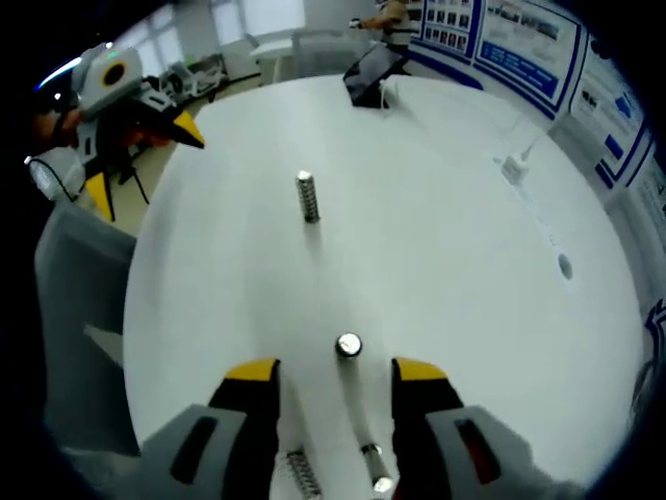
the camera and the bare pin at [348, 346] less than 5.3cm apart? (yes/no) no
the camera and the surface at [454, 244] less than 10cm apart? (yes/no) no
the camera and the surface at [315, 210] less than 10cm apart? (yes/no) no
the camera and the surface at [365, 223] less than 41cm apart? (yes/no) yes
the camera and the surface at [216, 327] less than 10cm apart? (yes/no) no
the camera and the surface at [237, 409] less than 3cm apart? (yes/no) no
